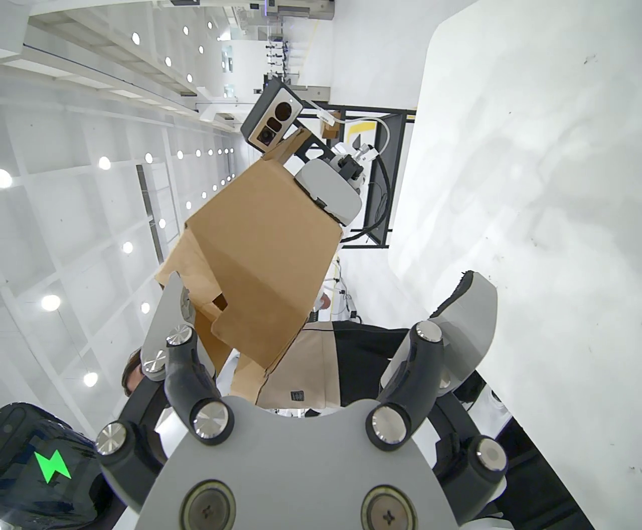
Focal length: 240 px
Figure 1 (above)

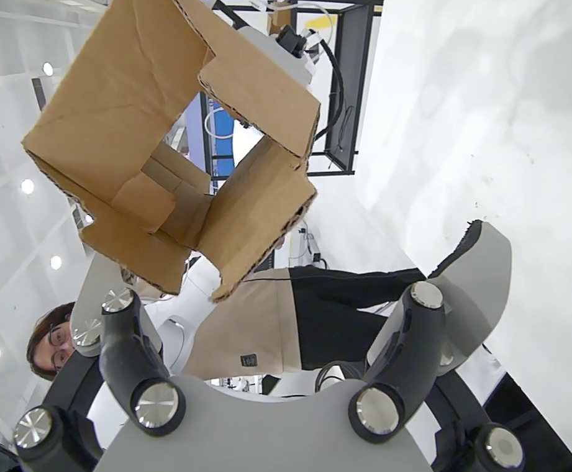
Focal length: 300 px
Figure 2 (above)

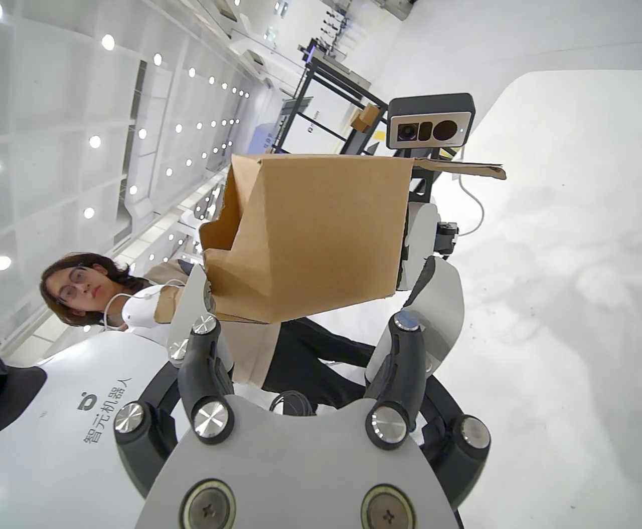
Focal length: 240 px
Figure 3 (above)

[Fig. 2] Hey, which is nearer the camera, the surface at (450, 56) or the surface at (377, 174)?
surface at (450, 56)

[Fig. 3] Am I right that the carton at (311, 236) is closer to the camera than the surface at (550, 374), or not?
Yes.

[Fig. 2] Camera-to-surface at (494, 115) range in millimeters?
349

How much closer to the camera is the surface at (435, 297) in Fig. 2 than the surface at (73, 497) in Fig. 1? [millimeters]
224

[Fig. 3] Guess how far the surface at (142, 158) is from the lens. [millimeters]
4372

